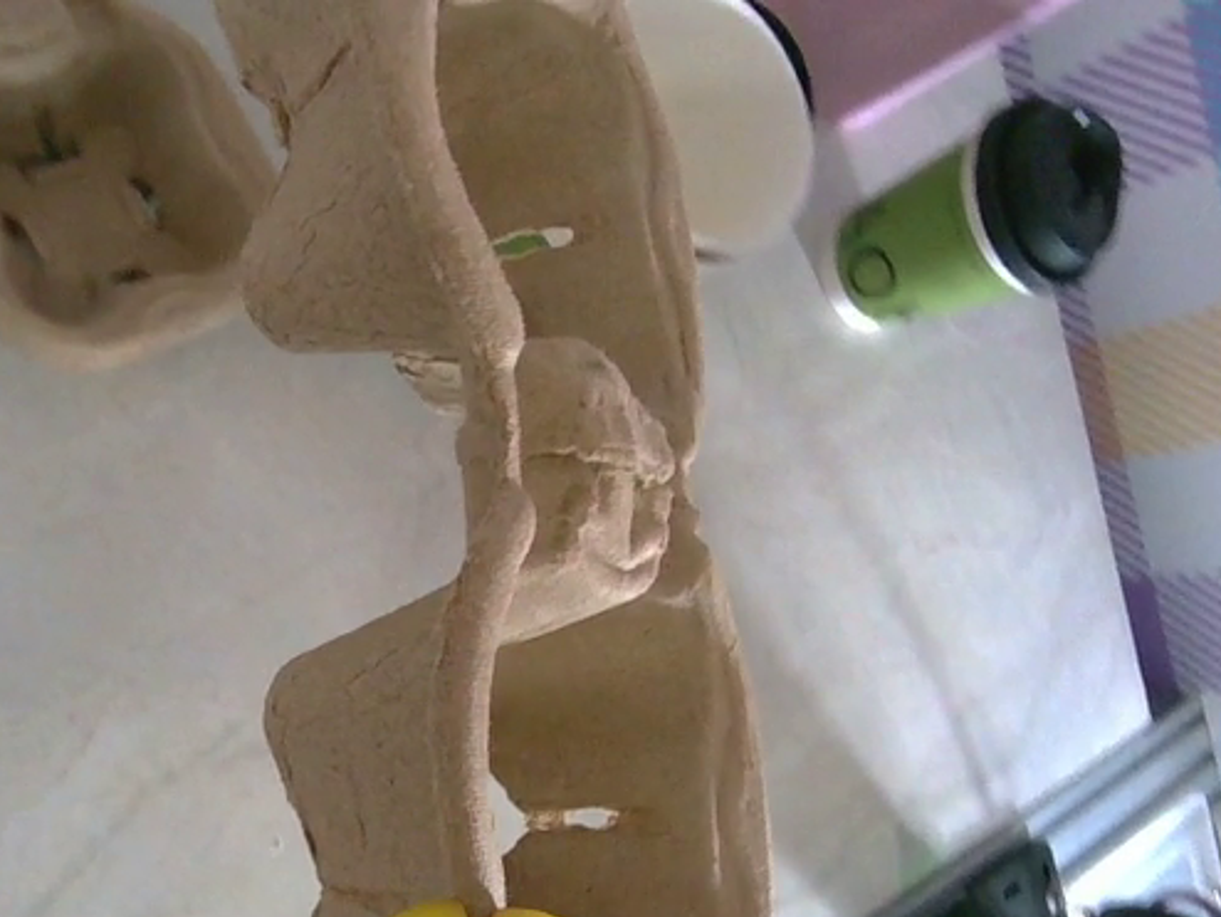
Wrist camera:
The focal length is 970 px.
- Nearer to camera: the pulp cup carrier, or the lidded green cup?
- the pulp cup carrier
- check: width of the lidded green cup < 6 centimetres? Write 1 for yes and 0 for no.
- 0
